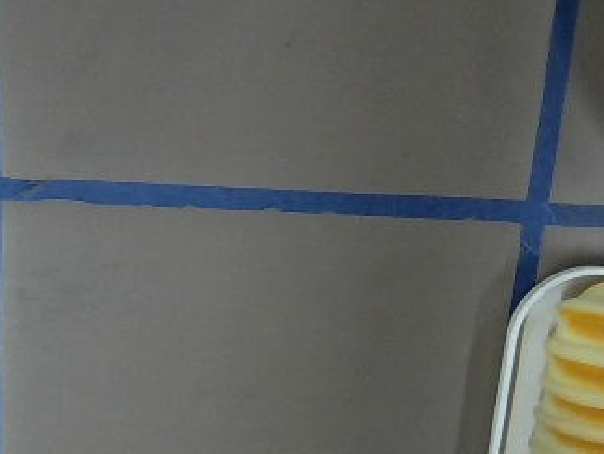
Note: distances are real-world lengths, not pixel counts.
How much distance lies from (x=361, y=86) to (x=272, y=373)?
133mm

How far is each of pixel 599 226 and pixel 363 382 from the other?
125 mm

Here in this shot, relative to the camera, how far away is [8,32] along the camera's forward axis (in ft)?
1.138

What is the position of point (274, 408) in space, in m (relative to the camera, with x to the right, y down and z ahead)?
(-0.013, 0.084, 0.399)

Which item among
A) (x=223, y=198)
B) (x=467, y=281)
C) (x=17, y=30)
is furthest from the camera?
(x=467, y=281)

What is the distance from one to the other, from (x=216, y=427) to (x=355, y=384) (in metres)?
0.067

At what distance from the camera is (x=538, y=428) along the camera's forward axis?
1.312 ft

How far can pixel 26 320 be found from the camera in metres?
0.374

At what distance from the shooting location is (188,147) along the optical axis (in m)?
0.367

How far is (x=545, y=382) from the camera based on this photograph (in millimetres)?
390

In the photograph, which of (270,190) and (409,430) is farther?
(409,430)

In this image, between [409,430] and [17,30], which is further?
[409,430]

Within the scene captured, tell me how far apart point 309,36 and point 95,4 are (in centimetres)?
8.9

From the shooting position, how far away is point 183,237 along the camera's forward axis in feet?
1.232

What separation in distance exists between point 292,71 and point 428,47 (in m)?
0.057

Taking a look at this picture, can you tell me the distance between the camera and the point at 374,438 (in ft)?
1.343

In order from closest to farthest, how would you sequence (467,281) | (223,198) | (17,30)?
(17,30) → (223,198) → (467,281)

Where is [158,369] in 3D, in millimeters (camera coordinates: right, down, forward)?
(-65, 65, 387)

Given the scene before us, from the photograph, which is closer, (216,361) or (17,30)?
(17,30)

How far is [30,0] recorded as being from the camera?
346mm

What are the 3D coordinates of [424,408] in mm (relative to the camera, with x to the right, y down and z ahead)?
(57, 84, 409)

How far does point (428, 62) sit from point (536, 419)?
168mm

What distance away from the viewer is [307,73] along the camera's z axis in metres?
0.368
